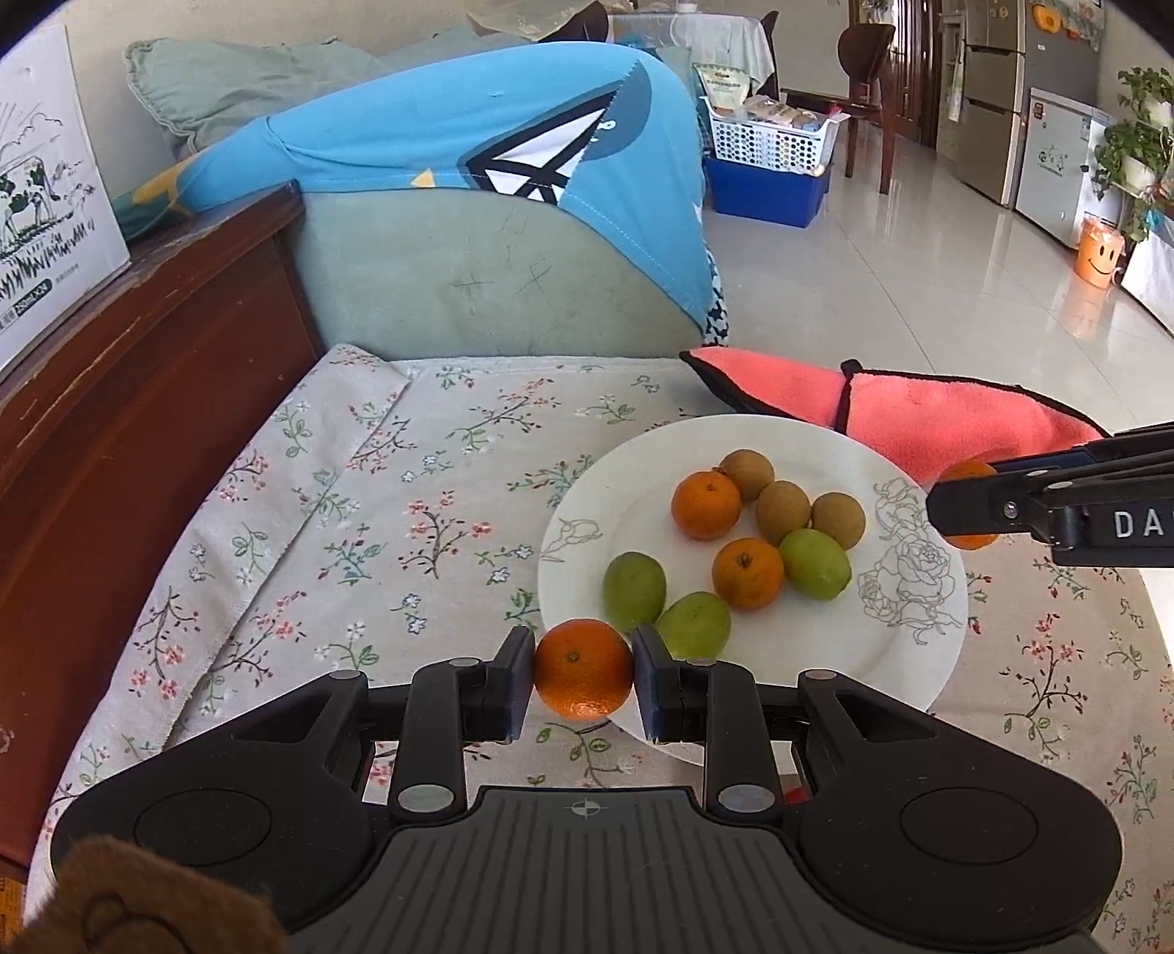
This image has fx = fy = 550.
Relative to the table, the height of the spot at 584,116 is 7 inches.
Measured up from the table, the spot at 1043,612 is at 0 inches.
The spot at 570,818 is 6 inches above the table.
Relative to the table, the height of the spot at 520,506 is 0 inches.
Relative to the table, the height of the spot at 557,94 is 8 inches.
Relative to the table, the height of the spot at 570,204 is 5 inches.
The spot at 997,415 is 2 inches above the table.
